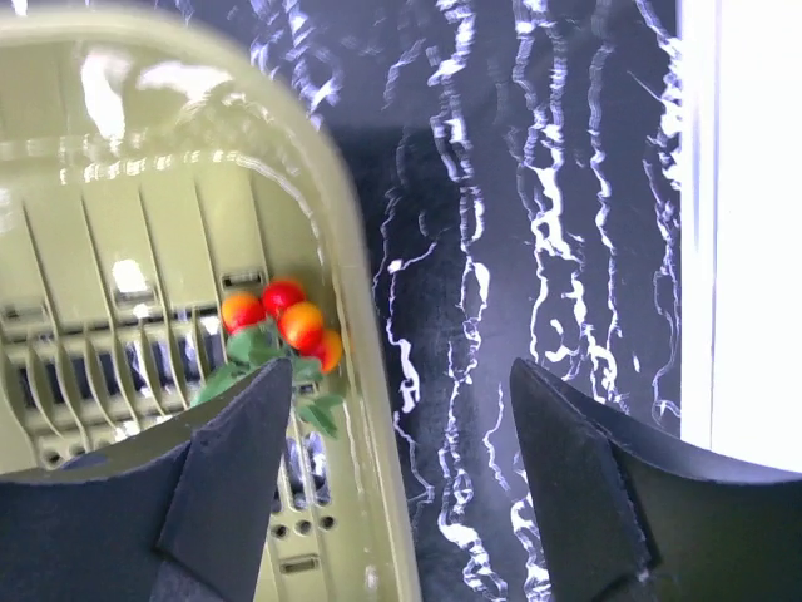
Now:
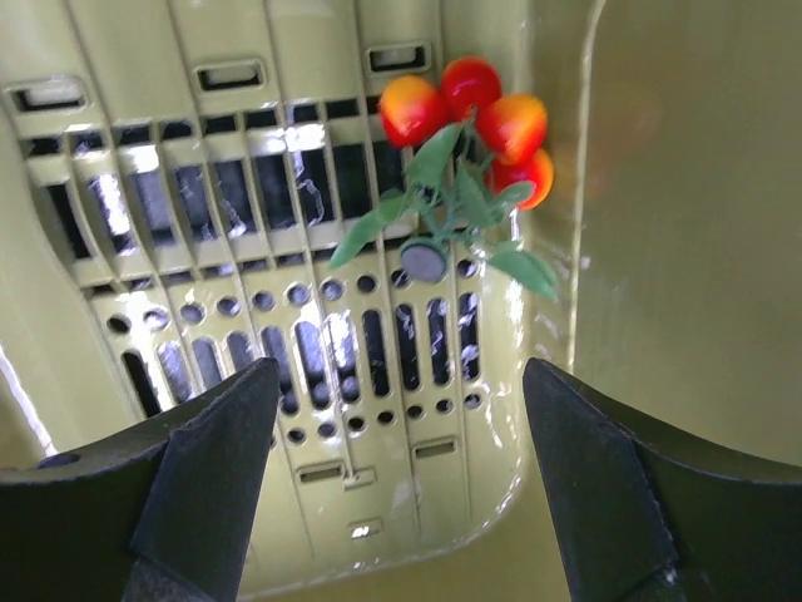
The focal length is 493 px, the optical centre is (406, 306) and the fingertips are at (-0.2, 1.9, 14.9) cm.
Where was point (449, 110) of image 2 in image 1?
[266, 313]
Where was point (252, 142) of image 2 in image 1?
[147, 333]
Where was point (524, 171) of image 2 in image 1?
[312, 351]
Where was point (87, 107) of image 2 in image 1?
[44, 314]
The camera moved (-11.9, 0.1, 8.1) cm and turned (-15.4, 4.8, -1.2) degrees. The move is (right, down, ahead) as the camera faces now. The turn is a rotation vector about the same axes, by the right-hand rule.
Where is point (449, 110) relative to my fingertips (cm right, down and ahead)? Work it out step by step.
Same point in image 1: (266, 313)
Lens distortion: small
Without the rotation = (266, 313) rotated by (15.4, -4.8, 1.2) degrees = (216, 172)
Parallax in x = 216 − 449 = -233 px
Pixels from centre = 216 − 406 = -190 px
Depth = (focal length × move right − pixels from centre × move ahead) ÷ parallax = (493 × (-11.9) − (-190) × 8.1) ÷ (-233) = (-5866.7 − (-1539)) ÷ (-233) = -4327.7 ÷ (-233) = 18.6 cm
Right of the camera = (x − centre x) × depth ÷ focal length = (449 − 406) × 18.6 ÷ 493 = 1.6 cm
Down from the camera = (y − centre y) × depth ÷ focal length = (110 − 306) × 18.6 ÷ 493 = -7.4 cm
From the fingertips = (right, down, depth) − fingertips = (1.6, -7.4, 18.6) − (-0.2, 1.9, 14.9) = (1.8, -9.3, 3.7) cm
Between the fingers? no
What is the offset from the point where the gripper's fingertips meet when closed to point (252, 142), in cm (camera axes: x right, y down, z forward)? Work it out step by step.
Same point in image 1: (147, 333)
Lens distortion: small
Without the rotation = (147, 333) rotated by (15.4, -4.8, 1.2) degrees = (85, 190)
Parallax in x = 85 − 252 = -167 px
Pixels from centre = 85 − 406 = -321 px
Depth = (focal length × move right − pixels from centre × move ahead) ÷ parallax = (493 × (-11.9) − (-321) × 8.1) ÷ (-167) = (-5866.7 − (-2600.1)) ÷ (-167) = -3266.6 ÷ (-167) = 19.6 cm
Right of the camera = (x − centre x) × depth ÷ focal length = (252 − 406) × 19.6 ÷ 493 = -6.1 cm
Down from the camera = (y − centre y) × depth ÷ focal length = (142 − 306) × 19.6 ÷ 493 = -6.5 cm
From the fingertips = (right, down, depth) − fingertips = (-6.1, -6.5, 19.6) − (-0.2, 1.9, 14.9) = (-5.9, -8.4, 4.7) cm
Between the fingers? no
